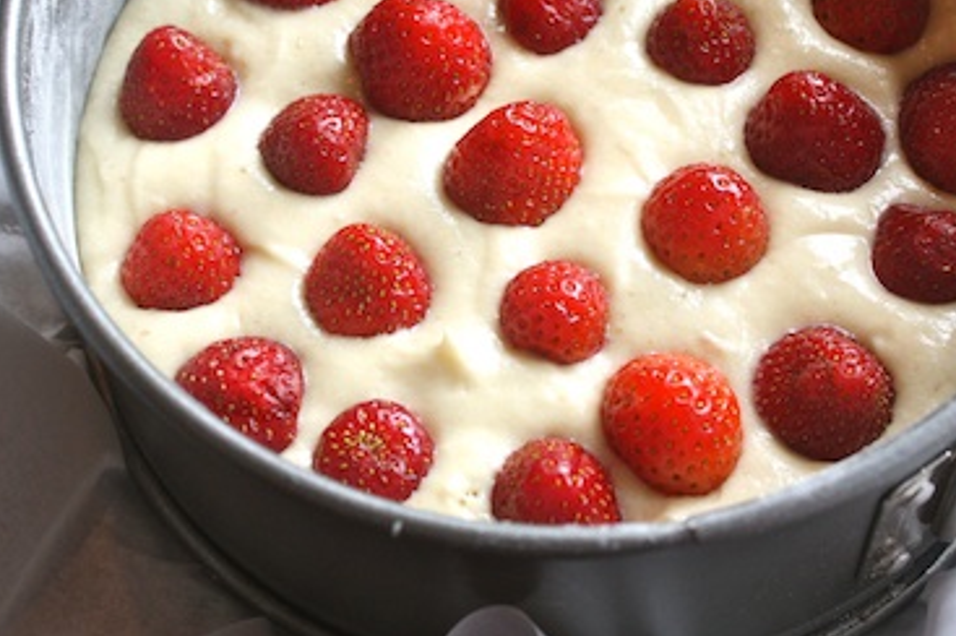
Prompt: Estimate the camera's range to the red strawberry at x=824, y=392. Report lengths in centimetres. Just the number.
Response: 62.7

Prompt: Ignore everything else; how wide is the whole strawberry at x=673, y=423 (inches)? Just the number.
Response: 1.1

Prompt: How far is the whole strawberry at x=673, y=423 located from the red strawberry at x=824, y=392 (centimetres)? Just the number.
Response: 3.4

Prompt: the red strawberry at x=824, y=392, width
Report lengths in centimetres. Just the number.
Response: 3.0

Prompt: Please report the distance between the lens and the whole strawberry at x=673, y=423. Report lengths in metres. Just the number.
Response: 0.617

